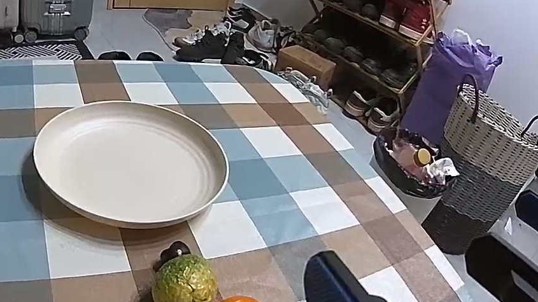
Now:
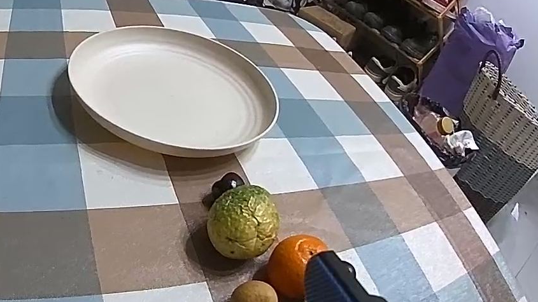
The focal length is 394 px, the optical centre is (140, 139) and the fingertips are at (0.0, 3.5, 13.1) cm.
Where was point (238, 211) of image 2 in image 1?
[174, 280]
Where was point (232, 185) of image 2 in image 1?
[177, 253]
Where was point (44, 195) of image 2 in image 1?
[15, 267]
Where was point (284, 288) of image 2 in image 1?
out of view
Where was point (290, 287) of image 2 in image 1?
out of view
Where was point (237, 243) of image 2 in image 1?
out of view
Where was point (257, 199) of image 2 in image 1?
[192, 268]
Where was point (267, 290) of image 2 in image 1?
out of view
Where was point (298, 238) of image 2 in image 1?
[233, 299]
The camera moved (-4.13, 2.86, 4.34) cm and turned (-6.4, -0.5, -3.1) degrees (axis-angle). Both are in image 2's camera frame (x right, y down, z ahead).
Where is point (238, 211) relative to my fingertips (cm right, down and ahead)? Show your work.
In image 1: (174, 280)
Lens distortion: small
Corrected for the turn = (174, 280) rotated by (6.4, 0.5, 3.1) degrees = (170, 234)
Disparity in x = 170 − 238 = -68 px
Pixels from centre = 170 − 140 = 30 px
Depth = (focal length × move right − pixels from centre × move ahead) ÷ disparity = (394 × (-4.13) − 30 × 4.34) ÷ (-68) = (-1627.22 − 130.2) ÷ (-68) = -1757.42 ÷ (-68) = 25.8 cm
Right of the camera ≈ 6.7 cm
Down from the camera ≈ 4.9 cm
Offset = (right, down, depth) − fingertips = (6.7, 4.9, 25.8) − (0.0, 3.5, 13.1) = (6.7, 1.4, 12.7) cm
Between the fingers? no
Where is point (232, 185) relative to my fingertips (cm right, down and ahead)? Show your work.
In image 1: (177, 253)
Lens distortion: small
Corrected for the turn = (177, 253) rotated by (6.4, 0.5, 3.1) degrees = (175, 209)
Disparity in x = 175 − 232 = -57 px
Pixels from centre = 175 − 140 = 35 px
Depth = (focal length × move right − pixels from centre × move ahead) ÷ disparity = (394 × (-4.13) − 35 × 4.34) ÷ (-57) = (-1627.22 − 151.9) ÷ (-57) = -1779.12 ÷ (-57) = 31.2 cm
Right of the camera = (x − centre x) × depth ÷ focal length = (232 − 140) × 31.2 ÷ 394 = 7.3 cm
Down from the camera = (y − centre y) × depth ÷ focal length = (185 − 139) × 31.2 ÷ 394 = 3.6 cm
Offset = (right, down, depth) − fingertips = (7.3, 3.6, 31.2) − (0.0, 3.5, 13.1) = (7.3, 0.1, 18.1) cm
Between the fingers? no
